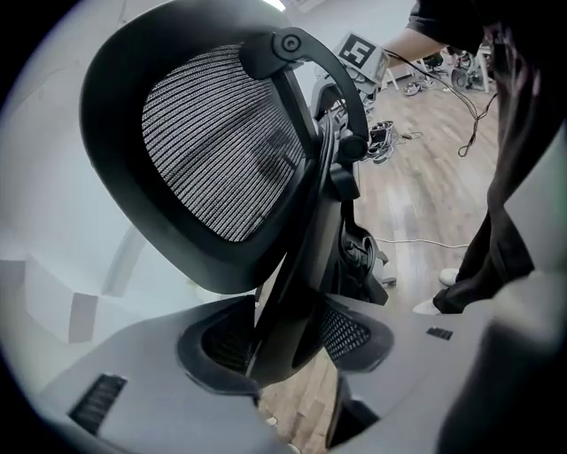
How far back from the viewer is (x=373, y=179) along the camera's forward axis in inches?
48.49

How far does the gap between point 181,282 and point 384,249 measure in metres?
1.737

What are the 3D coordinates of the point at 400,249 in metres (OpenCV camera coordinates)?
(0.842, 0.163, 0.779)

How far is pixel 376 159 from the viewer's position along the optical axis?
128.8cm

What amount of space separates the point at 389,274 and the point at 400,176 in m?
0.967

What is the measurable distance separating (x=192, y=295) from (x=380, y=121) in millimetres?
3385

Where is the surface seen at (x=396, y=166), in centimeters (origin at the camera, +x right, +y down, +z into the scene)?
(118.7, -64.5, 109.6)

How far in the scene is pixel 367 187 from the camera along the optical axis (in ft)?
4.067

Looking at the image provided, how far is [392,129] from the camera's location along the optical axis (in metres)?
1.213

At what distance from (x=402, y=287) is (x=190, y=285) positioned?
1.706 metres

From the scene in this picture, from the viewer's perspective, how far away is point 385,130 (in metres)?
1.229

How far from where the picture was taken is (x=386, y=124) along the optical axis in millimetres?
1279

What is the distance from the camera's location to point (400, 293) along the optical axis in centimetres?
65.1

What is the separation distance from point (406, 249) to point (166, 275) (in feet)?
6.352

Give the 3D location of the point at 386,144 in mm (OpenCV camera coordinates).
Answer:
(1240, -1007, 1228)

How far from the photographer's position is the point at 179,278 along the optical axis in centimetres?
98.9

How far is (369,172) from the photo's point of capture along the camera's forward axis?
1298mm
